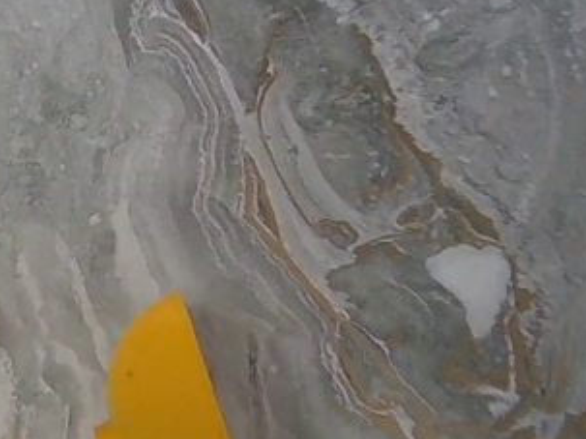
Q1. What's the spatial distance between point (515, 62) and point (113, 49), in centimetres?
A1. 10.0 cm.

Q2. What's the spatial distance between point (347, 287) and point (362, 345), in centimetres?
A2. 1.4 cm.

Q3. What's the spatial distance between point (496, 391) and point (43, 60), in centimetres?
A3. 13.2 cm.

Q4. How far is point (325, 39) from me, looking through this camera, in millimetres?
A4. 192 mm.

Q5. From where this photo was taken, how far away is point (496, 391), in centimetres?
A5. 18.0 cm.

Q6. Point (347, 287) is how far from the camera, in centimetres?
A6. 17.9 cm.

